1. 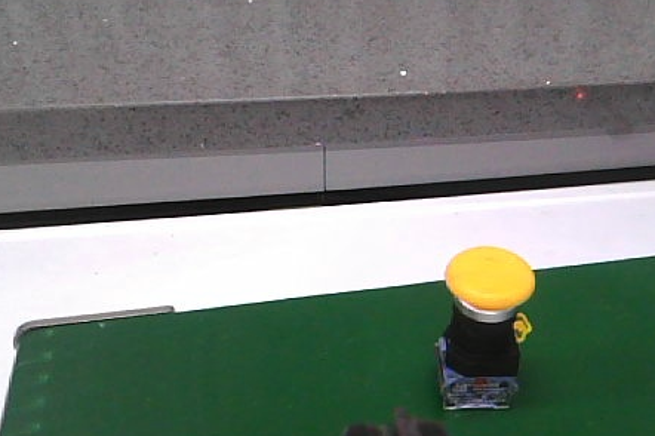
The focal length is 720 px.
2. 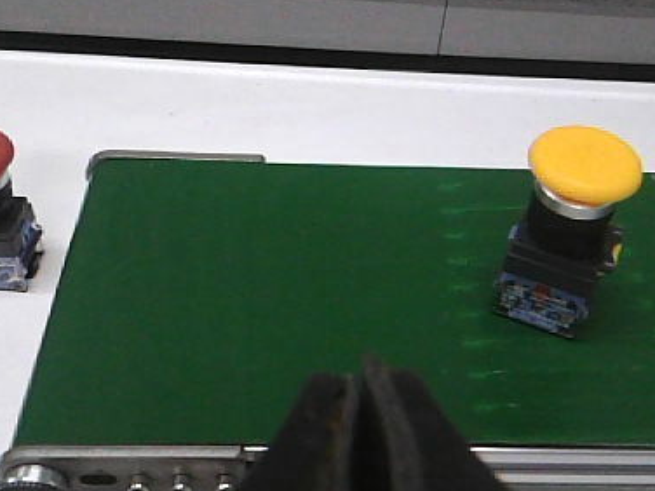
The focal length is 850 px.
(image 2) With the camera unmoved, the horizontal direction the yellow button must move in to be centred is left.
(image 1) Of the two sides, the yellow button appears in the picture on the right.
